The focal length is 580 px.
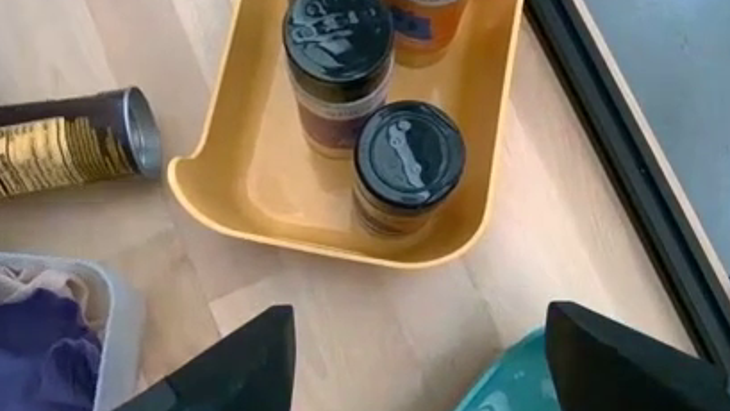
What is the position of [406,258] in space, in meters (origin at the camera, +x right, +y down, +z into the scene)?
(0.020, 0.026, 0.281)

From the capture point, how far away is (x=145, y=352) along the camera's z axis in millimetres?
318

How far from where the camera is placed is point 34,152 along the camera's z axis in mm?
288

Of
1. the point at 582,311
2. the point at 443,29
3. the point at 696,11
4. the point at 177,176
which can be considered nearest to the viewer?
the point at 582,311

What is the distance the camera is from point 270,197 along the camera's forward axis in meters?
0.335

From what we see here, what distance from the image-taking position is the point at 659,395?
0.070 m

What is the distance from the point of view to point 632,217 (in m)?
0.342

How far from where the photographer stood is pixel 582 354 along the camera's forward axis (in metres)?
0.089

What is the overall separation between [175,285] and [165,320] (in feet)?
0.068

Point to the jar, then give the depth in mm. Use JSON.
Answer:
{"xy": [41, 145], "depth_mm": 288}

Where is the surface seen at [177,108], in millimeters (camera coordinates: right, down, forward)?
(-111, -57, 346)

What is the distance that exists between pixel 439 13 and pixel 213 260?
180 millimetres

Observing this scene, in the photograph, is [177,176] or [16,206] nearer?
[177,176]

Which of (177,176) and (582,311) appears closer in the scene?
(582,311)

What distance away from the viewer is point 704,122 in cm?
127.4

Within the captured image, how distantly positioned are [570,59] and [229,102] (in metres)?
0.201

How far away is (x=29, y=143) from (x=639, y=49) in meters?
1.317

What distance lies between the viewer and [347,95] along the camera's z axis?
0.799ft
